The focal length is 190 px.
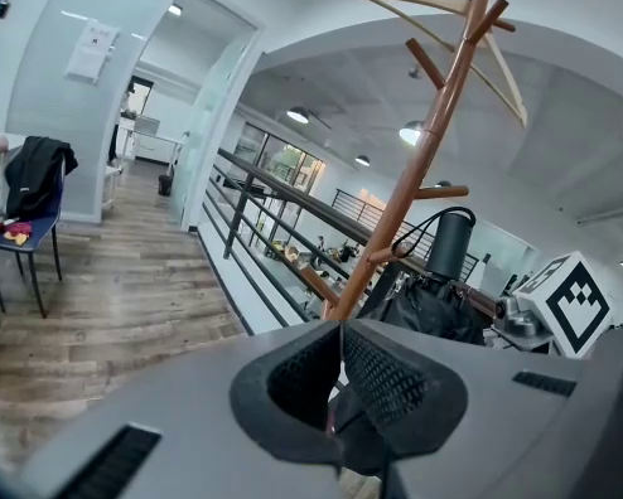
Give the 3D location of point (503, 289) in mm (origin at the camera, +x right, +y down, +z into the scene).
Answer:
(5334, 1314, 3794)

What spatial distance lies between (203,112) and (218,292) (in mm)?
2118

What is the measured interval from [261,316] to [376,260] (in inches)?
50.16

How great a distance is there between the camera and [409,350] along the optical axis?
0.068 meters

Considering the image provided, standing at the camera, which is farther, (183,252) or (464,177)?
(464,177)

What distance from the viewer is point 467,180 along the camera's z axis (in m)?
3.661

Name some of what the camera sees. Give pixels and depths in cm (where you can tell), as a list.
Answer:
- coat rack pole (411,185): 23.4 cm
- umbrella (430,304)

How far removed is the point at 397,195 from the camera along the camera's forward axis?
0.808 ft

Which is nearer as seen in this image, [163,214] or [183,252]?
[183,252]

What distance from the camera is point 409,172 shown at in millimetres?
232

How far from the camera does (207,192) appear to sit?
2323mm

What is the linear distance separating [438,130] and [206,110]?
8.761 ft

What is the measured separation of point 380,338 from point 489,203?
5.691 meters

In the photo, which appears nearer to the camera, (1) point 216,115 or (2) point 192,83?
(1) point 216,115

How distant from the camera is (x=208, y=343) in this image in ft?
3.694

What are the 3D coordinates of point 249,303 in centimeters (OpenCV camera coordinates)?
(-47.9, 41.2, 144.8)

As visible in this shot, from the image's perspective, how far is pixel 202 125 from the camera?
73.65 inches

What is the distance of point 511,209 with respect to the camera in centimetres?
314.8
